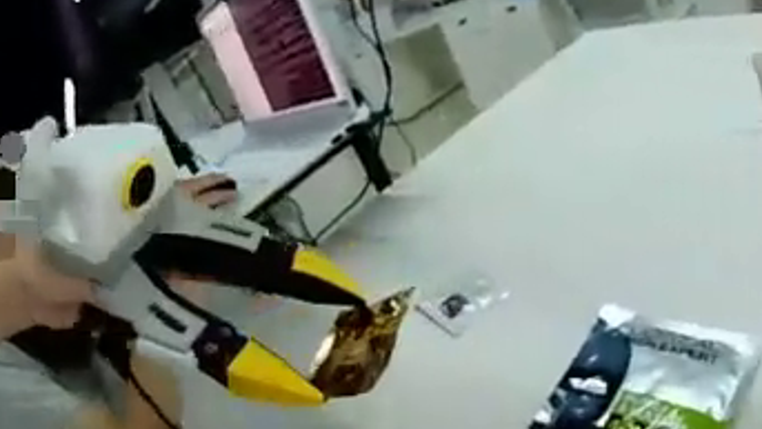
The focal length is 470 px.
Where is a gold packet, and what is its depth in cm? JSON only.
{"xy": [356, 352], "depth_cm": 23.2}
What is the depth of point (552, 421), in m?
0.256
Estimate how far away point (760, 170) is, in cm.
33.3
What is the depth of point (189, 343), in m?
0.219
